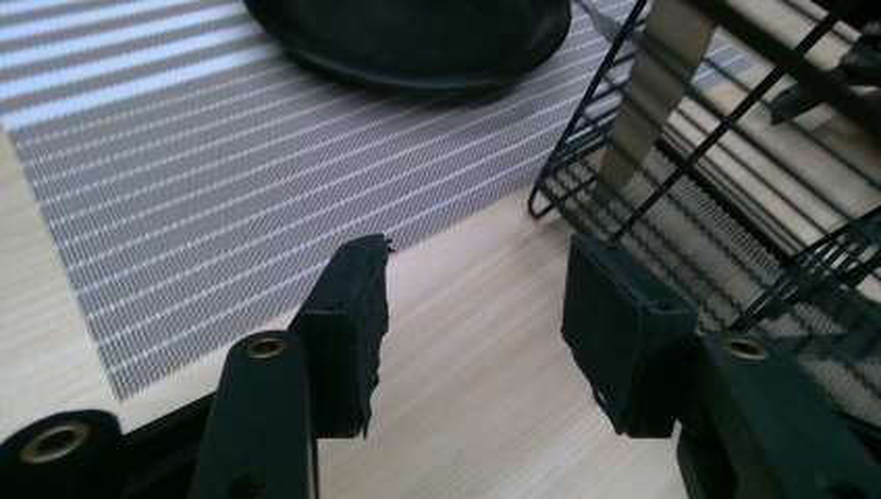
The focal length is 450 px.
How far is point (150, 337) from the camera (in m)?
0.18
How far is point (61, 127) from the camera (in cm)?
21.9
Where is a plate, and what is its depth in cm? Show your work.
Location: (416, 40)
Opposite edges: (283, 45), (557, 45)
Span in pixels = 557 - 283 = 274 px
Real span ≈ 15.7 cm
Depth = focal length · real span / span in pixels = 450 · 15.7 / 274 = 25.8 cm
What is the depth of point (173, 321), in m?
0.18
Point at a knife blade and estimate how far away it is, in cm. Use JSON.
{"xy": [643, 102], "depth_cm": 16.3}
